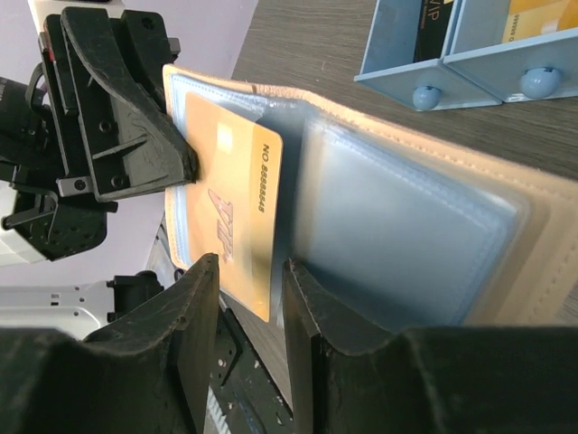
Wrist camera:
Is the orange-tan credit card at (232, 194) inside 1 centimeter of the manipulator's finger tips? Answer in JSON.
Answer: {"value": false}
